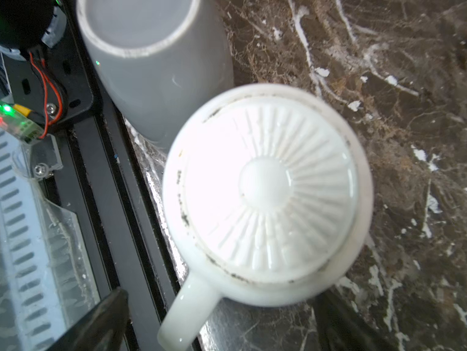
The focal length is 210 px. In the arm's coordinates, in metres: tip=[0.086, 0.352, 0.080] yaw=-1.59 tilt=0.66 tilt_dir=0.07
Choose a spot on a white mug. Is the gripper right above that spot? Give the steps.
White mug: at (267, 181)
Going straight down, the gripper lands at: (217, 299)
Offset right in the picture: about 0.022 m
Offset up in the picture: about 0.047 m
Picture right, in the arm's axes = (cos(yaw), sin(yaw)) = (cos(-1.59), sin(-1.59)) = (-0.019, -1.000)
Picture up, in the arm's axes = (-sin(yaw), cos(yaw)) = (1.000, -0.019)
Move = offset right * picture right + offset up * picture up = 0.022 * (-0.019, -1.000) + 0.047 * (1.000, -0.019) = (0.047, -0.023) m
Target = tip + move = (0.086, 0.352) + (0.047, -0.023) = (0.133, 0.329) m
Distance to move = sqrt(0.047^2 + (-0.023)^2) = 0.052 m
Lined up (within 0.02 m)? 0.052 >= 0.02, so no
